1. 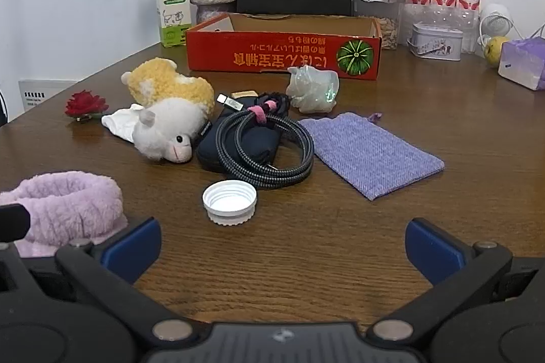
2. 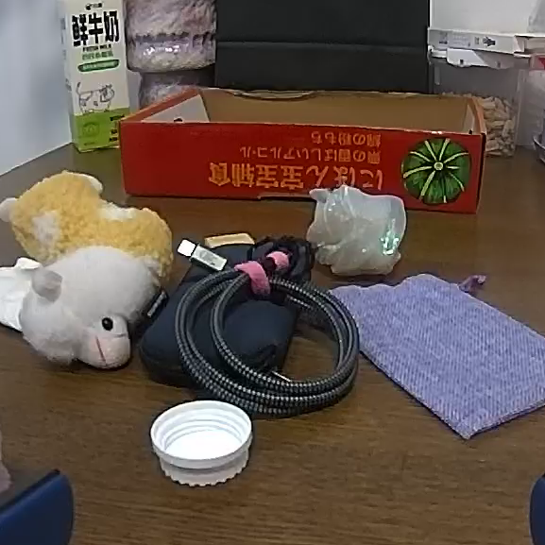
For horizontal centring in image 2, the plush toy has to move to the right.
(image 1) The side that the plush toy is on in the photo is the left.
